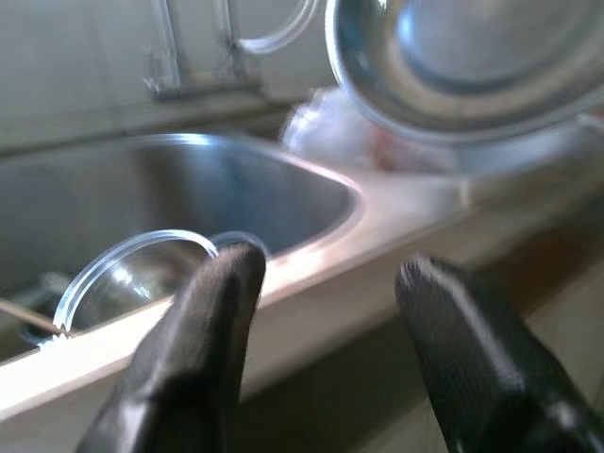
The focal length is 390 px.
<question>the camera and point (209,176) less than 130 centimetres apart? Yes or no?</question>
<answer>Yes.</answer>
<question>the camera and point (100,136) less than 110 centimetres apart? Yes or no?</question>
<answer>Yes.</answer>
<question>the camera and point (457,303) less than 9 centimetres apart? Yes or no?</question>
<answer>Yes.</answer>
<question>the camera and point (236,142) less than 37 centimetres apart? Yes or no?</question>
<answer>No.</answer>
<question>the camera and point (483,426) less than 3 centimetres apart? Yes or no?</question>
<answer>No.</answer>
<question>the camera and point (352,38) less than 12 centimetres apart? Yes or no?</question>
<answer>No.</answer>
